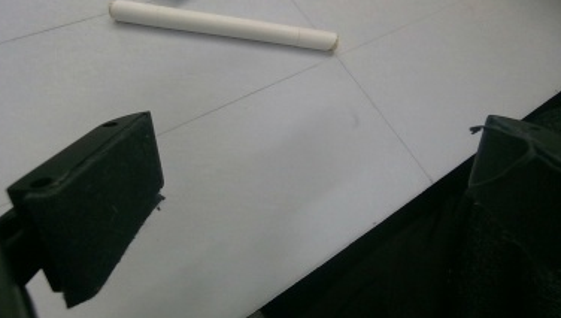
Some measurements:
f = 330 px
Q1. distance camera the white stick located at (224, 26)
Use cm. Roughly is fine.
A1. 21cm.

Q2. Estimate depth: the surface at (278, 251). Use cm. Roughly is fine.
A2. 17cm.

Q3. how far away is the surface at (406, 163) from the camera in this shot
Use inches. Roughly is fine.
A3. 8in.

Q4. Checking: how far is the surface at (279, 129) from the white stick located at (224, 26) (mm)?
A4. 78mm.

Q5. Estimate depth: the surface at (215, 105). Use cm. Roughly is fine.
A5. 20cm.

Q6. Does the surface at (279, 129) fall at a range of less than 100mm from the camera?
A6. No.

